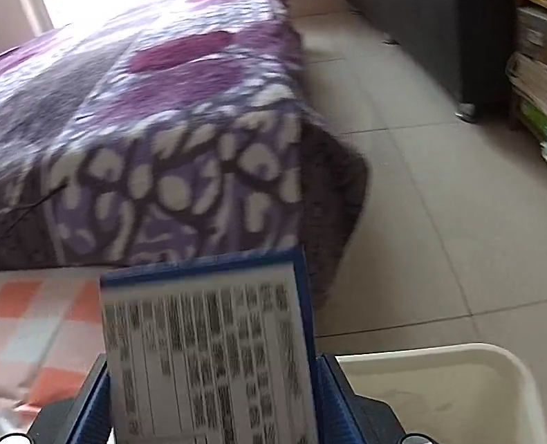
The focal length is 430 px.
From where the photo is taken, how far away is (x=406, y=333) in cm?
60.0

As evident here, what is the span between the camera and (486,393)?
11.13 inches

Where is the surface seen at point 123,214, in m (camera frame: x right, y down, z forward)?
(-0.154, -0.009, 0.422)

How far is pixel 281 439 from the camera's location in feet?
0.298

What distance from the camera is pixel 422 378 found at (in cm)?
28.9

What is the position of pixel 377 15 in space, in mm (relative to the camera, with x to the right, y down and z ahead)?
(443, -841, 1562)

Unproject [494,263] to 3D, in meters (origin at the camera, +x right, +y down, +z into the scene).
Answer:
(0.387, 0.063, 0.669)

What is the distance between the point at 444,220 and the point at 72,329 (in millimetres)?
668

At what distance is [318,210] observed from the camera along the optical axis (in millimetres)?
457

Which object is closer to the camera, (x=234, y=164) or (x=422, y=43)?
(x=234, y=164)

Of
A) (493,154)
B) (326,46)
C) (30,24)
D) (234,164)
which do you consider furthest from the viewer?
(30,24)

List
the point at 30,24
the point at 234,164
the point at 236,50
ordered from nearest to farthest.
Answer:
the point at 234,164 < the point at 236,50 < the point at 30,24

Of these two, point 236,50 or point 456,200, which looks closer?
point 236,50

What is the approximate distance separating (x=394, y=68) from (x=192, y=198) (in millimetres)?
1210

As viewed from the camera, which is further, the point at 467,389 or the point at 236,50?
the point at 236,50

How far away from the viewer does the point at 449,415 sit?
0.320 meters

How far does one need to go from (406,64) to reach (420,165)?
26.23 inches

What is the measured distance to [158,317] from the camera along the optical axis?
0.103 metres

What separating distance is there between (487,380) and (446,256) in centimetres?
44.9

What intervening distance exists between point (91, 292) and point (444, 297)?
51.9cm

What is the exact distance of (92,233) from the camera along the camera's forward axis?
43.1cm

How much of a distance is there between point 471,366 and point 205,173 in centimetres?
29.1

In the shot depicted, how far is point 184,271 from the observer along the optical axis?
0.358 feet
